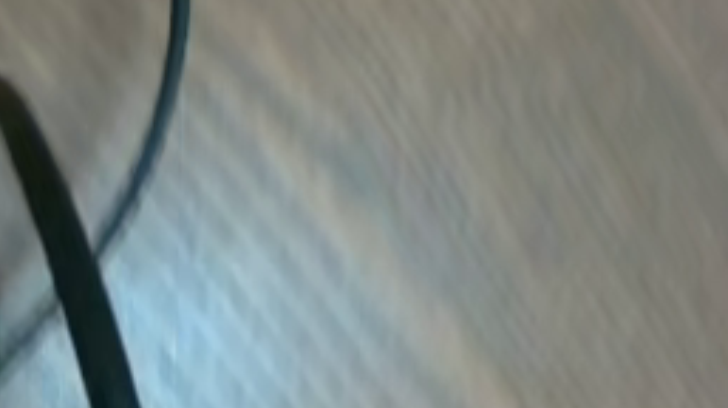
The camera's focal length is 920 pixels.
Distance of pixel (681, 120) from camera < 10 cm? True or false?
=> false
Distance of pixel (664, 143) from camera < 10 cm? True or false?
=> false
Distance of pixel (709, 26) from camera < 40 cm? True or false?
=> true
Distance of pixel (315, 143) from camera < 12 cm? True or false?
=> false
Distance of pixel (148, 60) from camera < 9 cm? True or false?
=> false
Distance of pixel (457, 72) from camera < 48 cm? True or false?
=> true
